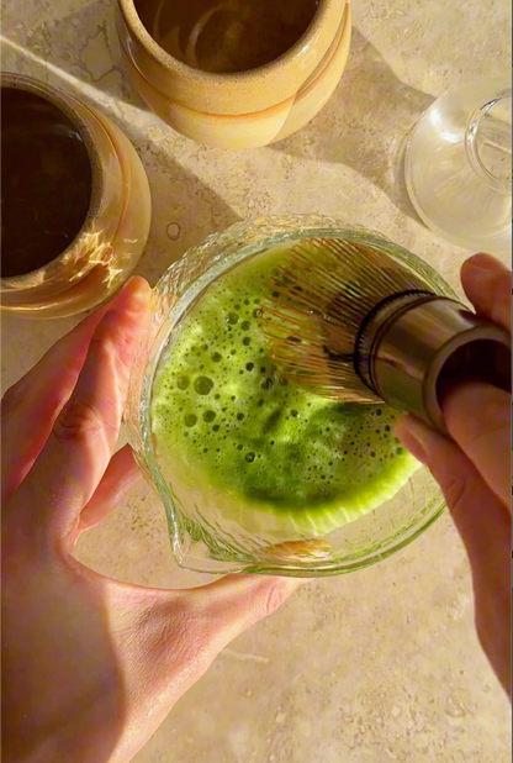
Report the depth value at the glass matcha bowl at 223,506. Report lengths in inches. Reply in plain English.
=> Looking through the camera, the glass matcha bowl at 223,506 is about 14.8 inches away.
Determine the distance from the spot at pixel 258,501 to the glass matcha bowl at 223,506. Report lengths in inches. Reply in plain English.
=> Straight-line distance, the spot at pixel 258,501 to the glass matcha bowl at 223,506: 0.5 inches.
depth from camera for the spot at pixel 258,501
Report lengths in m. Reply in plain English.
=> The spot at pixel 258,501 sits 0.376 metres from the camera.
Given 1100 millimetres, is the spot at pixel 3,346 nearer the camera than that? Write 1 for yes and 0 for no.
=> 1
